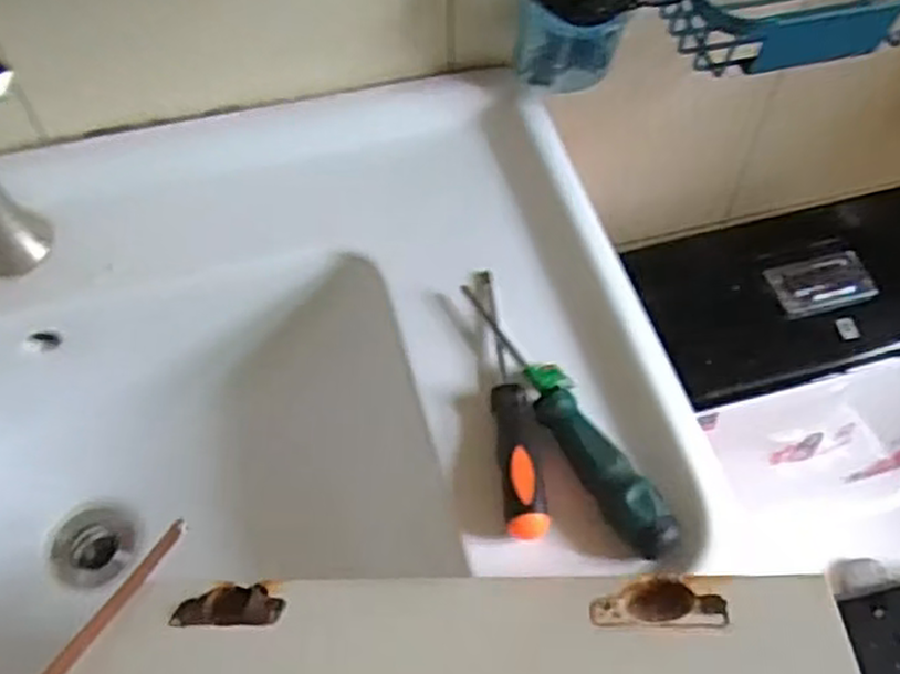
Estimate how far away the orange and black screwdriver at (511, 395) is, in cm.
51.7
